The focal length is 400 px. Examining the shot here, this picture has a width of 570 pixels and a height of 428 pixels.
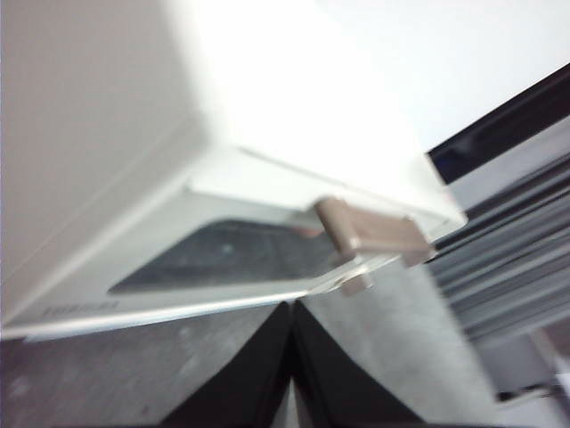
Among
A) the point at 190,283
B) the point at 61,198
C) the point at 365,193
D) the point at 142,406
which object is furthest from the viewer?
the point at 142,406

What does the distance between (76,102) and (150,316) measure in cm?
16.5

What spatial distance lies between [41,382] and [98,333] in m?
0.047

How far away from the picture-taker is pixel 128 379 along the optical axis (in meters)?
0.275

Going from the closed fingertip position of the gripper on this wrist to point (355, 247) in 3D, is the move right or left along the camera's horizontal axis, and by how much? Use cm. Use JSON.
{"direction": "right", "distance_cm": 2.8}

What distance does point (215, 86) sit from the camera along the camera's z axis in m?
0.123

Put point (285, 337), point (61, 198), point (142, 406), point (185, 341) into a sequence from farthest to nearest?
point (185, 341)
point (142, 406)
point (61, 198)
point (285, 337)

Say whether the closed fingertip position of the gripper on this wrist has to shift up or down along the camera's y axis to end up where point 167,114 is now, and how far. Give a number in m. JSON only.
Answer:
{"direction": "up", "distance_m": 0.061}

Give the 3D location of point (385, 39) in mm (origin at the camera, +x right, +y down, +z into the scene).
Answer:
(128, -239, 556)

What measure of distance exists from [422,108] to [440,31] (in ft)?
0.476

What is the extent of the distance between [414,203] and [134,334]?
220 mm

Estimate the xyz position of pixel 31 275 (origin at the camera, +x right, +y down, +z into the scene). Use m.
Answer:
(-0.107, 0.025, 0.167)

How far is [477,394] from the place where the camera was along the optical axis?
0.828 metres

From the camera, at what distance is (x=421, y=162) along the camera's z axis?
39.2cm

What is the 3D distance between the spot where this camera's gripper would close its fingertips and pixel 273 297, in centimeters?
27.8

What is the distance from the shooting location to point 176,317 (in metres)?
0.328

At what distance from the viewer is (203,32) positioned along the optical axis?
0.437ft

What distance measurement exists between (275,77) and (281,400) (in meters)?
0.125

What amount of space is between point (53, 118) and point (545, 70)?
2.665ft

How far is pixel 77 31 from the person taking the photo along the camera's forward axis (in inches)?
6.27

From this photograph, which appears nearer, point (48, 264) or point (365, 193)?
point (48, 264)

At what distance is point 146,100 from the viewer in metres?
0.132

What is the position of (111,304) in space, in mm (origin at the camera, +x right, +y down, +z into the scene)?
(-102, 51, 230)

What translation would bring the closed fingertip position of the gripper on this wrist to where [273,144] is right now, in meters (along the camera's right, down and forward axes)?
(-0.007, -0.053, 0.011)

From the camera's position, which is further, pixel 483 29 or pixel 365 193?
pixel 483 29

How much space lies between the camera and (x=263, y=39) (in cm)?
18.2

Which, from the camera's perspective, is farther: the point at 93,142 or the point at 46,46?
the point at 46,46
